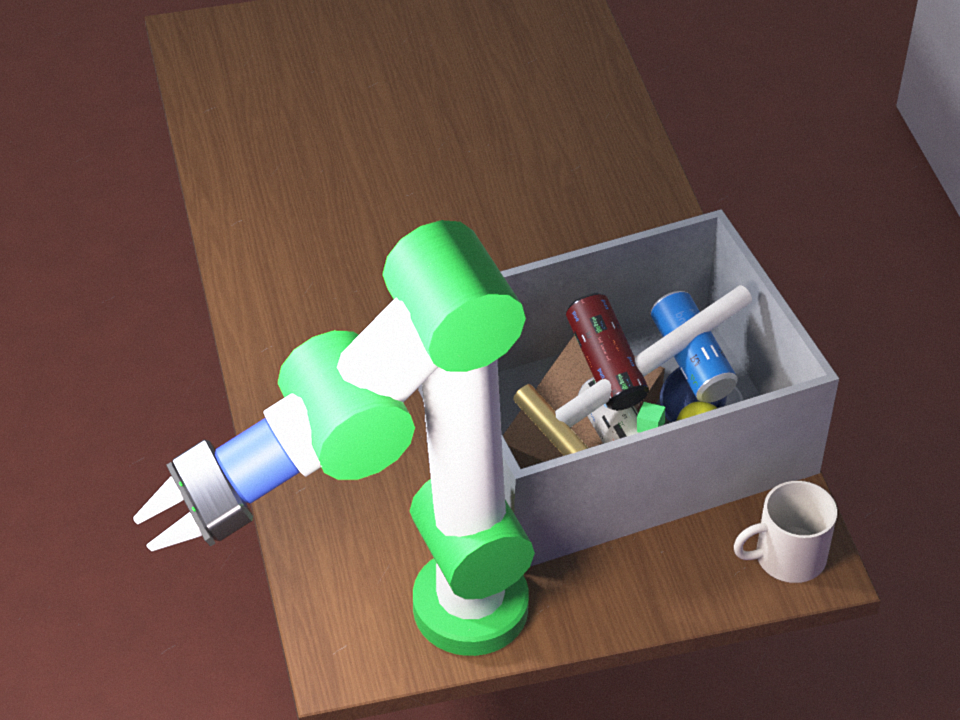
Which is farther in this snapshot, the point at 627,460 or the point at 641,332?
the point at 641,332

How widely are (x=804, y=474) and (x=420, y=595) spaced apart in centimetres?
49.8

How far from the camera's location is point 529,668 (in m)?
2.337

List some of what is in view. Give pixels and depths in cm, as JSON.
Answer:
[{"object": "can", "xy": [607, 350], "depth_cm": 243.0}, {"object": "mug", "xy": [792, 532], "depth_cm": 246.4}]

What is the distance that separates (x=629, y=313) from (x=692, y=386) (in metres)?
0.219

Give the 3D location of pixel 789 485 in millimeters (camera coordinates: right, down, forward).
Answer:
(354, 144, 2413)

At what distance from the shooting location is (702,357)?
96.53 inches

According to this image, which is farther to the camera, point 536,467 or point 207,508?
point 536,467

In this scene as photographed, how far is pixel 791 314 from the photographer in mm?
2472

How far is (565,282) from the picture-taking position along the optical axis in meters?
2.558

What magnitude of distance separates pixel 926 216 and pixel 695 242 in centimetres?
140.5

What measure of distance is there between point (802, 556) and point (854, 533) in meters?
1.031

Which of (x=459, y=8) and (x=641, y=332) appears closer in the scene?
(x=641, y=332)

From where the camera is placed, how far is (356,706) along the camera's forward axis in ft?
7.559

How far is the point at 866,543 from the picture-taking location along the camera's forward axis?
3.373 m

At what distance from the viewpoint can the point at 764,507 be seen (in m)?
2.386

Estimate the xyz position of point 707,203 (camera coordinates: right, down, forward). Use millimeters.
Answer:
(421, -289, 3901)

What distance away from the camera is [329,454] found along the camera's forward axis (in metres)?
2.005
